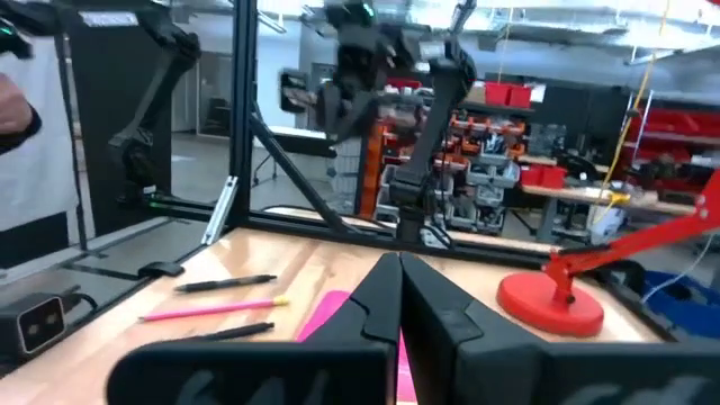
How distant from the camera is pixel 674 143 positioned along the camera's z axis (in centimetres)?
409.0

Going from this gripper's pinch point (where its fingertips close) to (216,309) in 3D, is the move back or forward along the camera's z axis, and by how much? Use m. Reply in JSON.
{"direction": "forward", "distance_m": 0.379}

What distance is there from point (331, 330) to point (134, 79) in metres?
3.524

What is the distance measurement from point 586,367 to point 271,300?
525 mm

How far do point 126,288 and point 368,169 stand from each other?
9.108 feet

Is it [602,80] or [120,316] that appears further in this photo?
[602,80]

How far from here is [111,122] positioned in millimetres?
2711

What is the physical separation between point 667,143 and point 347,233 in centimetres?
489.1

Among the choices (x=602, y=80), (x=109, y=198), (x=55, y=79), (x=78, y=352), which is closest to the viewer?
(x=78, y=352)

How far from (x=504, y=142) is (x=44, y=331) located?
263.7 centimetres

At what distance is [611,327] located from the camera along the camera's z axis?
21.68 inches

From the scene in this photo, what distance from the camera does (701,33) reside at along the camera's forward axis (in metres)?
4.310

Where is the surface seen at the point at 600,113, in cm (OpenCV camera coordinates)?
(305.0, -117.5, 459.5)

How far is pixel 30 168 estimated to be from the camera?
2182 mm

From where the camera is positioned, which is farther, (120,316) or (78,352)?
(120,316)

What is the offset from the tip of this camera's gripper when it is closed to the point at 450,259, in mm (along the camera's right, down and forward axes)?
(178, 100, 670)

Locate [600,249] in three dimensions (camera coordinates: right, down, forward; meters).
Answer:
(0.330, 0.063, 0.498)

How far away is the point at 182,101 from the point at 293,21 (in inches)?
72.85

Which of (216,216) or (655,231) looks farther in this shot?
(216,216)

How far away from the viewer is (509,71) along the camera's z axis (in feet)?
15.979

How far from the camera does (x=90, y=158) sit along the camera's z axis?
8.419 ft

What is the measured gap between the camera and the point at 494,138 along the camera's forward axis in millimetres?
2561

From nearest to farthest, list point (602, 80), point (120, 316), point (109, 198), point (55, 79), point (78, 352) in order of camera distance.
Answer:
point (78, 352)
point (120, 316)
point (55, 79)
point (109, 198)
point (602, 80)

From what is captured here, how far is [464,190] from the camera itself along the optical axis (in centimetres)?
272.0

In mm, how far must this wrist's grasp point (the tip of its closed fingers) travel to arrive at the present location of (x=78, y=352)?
430

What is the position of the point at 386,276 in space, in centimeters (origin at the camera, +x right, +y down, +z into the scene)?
(0.6, 1.7, 8.6)

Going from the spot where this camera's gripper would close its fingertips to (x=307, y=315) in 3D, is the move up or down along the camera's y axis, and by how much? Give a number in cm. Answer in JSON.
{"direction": "down", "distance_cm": 13.6}
